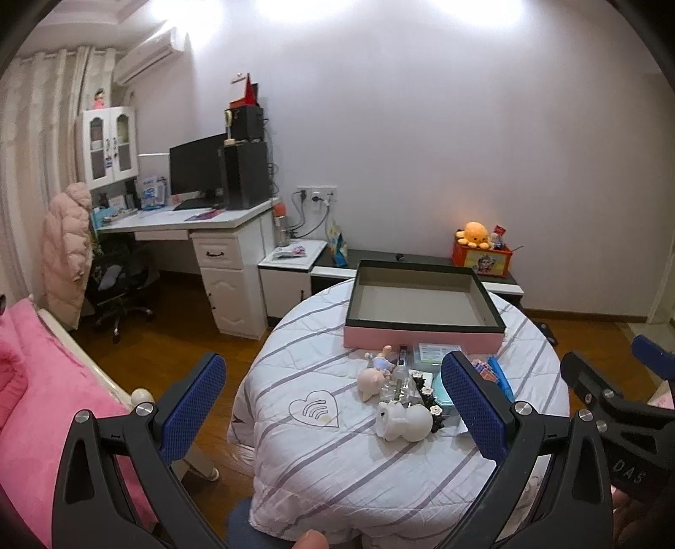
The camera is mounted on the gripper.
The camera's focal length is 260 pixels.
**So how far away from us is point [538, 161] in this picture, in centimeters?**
109 cm

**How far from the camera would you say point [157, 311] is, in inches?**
67 in

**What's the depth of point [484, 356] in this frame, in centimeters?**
38 cm

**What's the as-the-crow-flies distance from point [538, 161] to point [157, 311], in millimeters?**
2866 mm

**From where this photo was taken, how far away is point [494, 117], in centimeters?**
106 cm

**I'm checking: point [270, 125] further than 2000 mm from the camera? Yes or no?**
No

